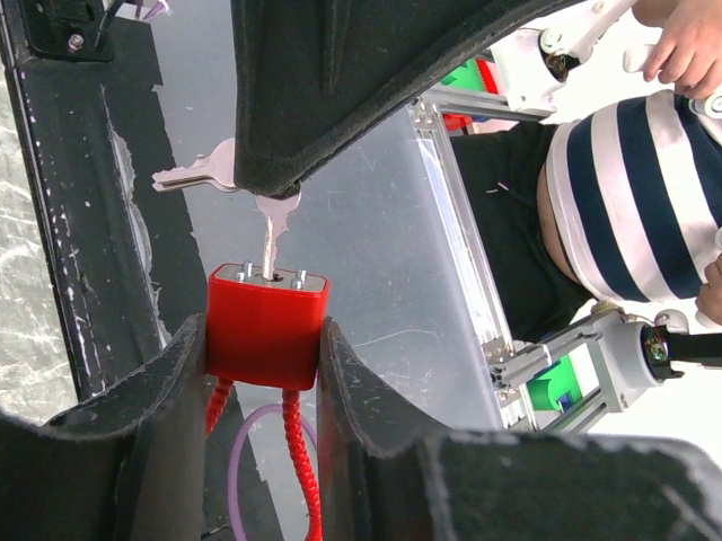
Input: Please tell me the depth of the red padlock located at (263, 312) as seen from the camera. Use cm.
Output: 13.1 cm
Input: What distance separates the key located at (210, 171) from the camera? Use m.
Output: 0.139 m
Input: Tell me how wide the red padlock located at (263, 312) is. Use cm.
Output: 3.1 cm
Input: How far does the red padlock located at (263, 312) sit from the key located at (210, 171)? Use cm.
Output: 4.3 cm
